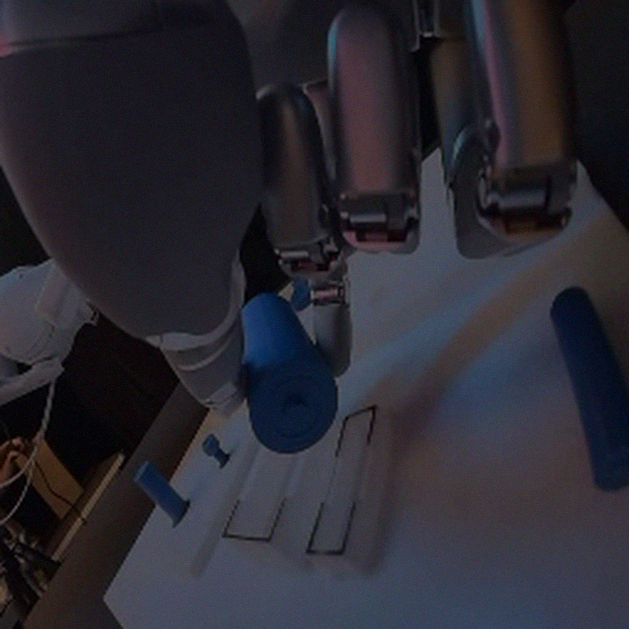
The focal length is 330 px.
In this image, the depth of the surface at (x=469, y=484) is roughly 10.0 centimetres.
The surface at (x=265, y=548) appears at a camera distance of 12.5 centimetres.
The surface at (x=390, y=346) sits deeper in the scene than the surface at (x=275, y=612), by 6.8 centimetres.
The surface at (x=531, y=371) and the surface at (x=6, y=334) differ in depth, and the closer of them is the surface at (x=531, y=371).
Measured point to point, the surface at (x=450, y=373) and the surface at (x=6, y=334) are 36.4 centimetres apart.
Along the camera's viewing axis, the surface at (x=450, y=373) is 13.8 centimetres out.
